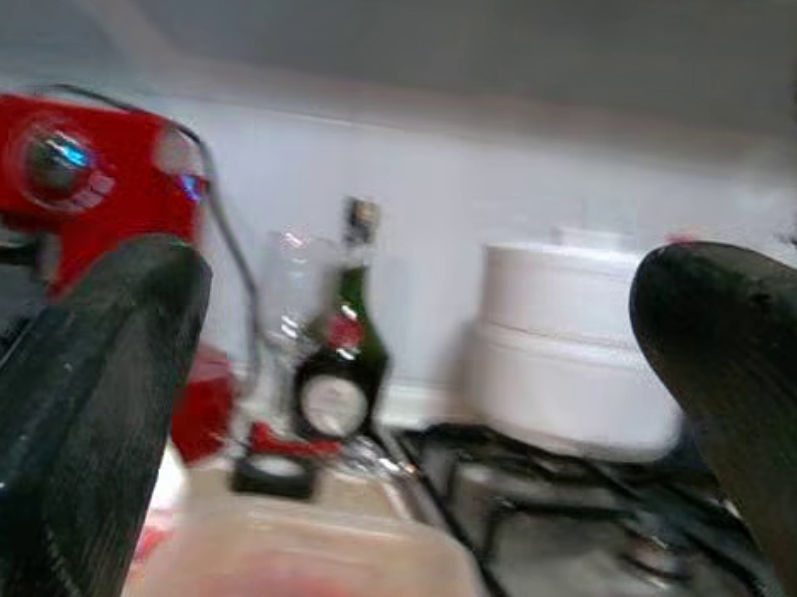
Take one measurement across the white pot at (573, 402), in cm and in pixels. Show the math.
True span ≈ 9.3 cm
Edge pixels: (565, 454), (583, 343)
Span in pixels = √((583 − 565)² + (454 − 343)²) = 112 px
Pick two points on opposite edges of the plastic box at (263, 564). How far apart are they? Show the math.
True span ≈ 13.8 cm
Edge pixels: (147, 564), (470, 564)
Span in pixels = 470 − 147 = 323 px
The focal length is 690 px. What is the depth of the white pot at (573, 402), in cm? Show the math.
Distance from the camera = focal length × true span / span in pixels = 690 × 9.3 / 112 = 57.3 cm
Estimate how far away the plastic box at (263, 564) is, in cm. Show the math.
Distance from the camera = focal length × true span / span in pixels = 690 × 13.8 / 323 = 29.5 cm
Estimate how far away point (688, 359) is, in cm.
8.7
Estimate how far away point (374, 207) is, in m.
0.704
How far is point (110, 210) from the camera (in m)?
0.542
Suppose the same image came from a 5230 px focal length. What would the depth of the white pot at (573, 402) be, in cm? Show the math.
Distance from the camera = focal length × true span / span in pixels = 5230 × 9.3 / 112 = 434.3 cm
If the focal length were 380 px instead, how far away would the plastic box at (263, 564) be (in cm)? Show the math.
Distance from the camera = focal length × true span / span in pixels = 380 × 13.8 / 323 = 16.2 cm
